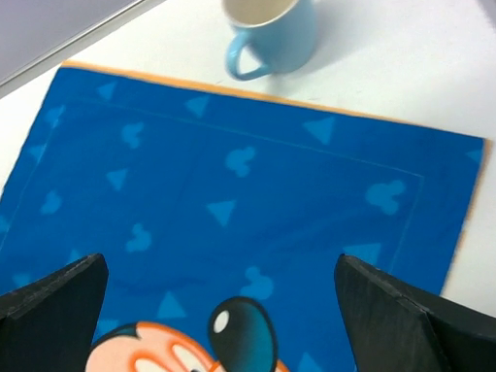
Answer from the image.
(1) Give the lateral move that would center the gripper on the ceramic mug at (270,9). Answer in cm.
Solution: Approximately 4.9 cm to the right.
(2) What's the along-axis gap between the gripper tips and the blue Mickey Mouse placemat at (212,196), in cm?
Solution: Around 20.9 cm forward.
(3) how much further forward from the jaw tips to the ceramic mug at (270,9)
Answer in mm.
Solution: About 308 mm.
